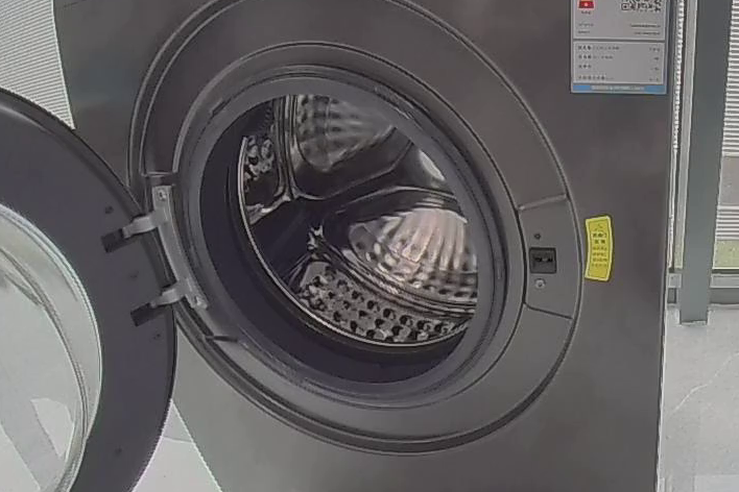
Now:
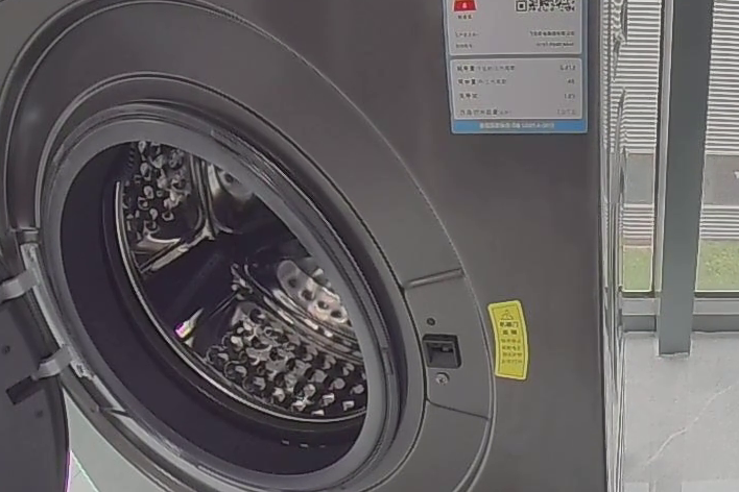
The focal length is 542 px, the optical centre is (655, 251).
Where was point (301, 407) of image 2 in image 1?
[389, 335]
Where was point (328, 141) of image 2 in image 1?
[472, 97]
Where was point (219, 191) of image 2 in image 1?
[303, 166]
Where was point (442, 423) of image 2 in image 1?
[533, 324]
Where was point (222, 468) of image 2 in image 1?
[322, 382]
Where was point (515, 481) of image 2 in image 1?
[588, 374]
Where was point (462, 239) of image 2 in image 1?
[570, 170]
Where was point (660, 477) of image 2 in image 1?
[684, 423]
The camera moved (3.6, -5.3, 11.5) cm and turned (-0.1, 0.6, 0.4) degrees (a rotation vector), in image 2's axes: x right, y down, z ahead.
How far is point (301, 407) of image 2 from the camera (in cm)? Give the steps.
Match in image 1: (389, 335)
Lens distortion: too large to triangulate
Depth ≈ 45.5 cm
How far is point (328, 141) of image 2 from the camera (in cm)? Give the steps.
Match in image 1: (472, 97)
Lens distortion: too large to triangulate
Depth ≈ 25.8 cm
